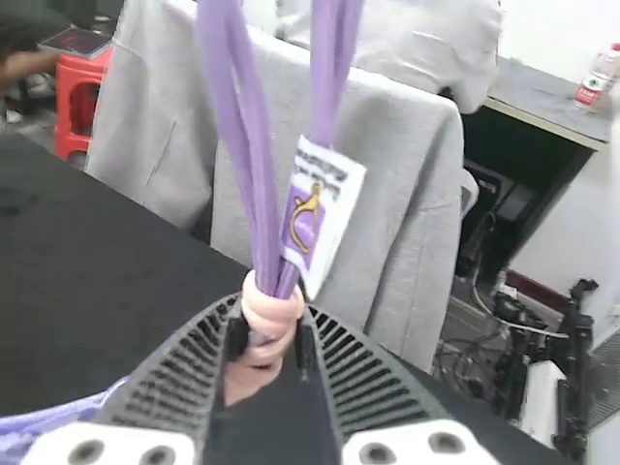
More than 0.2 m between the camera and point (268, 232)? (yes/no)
no
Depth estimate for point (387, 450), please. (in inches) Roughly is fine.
3 in
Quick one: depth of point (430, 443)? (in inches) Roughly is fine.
3 in
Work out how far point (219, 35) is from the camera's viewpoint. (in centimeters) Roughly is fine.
10 cm
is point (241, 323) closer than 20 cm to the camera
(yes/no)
yes
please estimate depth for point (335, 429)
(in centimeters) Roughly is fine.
8 cm
